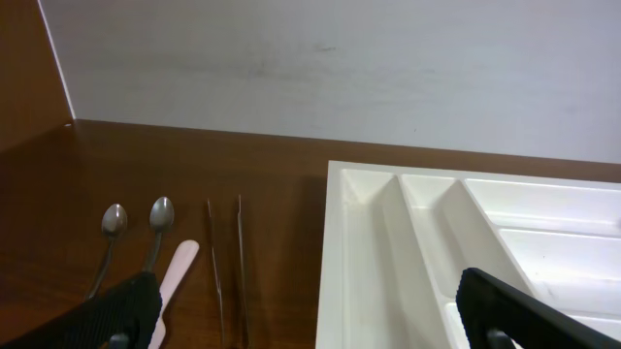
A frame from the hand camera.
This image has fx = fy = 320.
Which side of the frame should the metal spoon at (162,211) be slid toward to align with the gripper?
right
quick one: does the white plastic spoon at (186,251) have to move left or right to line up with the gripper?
right
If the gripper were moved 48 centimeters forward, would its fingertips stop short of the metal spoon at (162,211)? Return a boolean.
False
